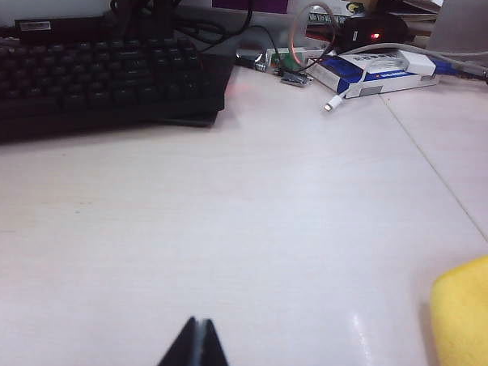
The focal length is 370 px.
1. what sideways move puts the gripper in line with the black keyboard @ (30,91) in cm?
That's 19.5cm to the left.
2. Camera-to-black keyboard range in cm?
It's about 36.1cm away.
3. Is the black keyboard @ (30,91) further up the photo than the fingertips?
Yes.
